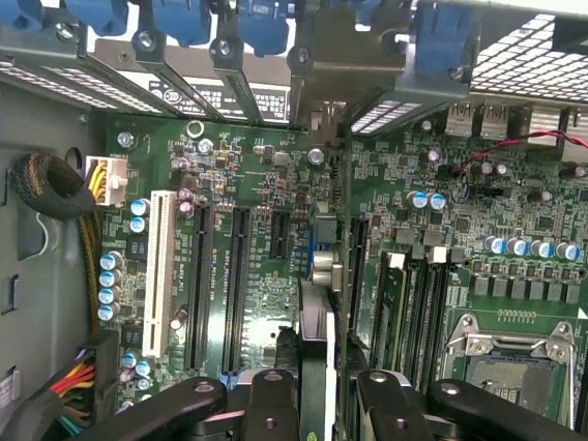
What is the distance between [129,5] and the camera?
0.099 meters

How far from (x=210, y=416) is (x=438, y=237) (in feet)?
0.536

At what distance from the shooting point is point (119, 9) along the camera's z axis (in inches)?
3.74

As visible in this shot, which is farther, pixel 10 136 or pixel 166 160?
pixel 166 160

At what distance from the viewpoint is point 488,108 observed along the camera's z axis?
19.7cm

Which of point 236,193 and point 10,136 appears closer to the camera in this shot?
point 10,136

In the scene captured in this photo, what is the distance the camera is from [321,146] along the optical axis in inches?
8.38

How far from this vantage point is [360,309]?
222 mm

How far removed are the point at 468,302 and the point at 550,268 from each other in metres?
0.049

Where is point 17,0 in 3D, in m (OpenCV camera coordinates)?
(-0.062, -0.050, 0.091)

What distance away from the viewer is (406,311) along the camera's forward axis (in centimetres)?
22.2

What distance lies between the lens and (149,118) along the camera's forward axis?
212 mm

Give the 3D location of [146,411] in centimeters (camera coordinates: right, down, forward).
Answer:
(-3.1, 4.0, 8.6)

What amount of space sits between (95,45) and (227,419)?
0.099 metres

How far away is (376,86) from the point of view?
0.116m

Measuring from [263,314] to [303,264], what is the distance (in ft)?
0.115

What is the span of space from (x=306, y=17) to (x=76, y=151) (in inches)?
5.94

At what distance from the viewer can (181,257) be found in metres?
0.218

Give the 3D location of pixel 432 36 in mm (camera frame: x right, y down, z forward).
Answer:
(32, -42, 92)

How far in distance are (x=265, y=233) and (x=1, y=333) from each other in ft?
0.399
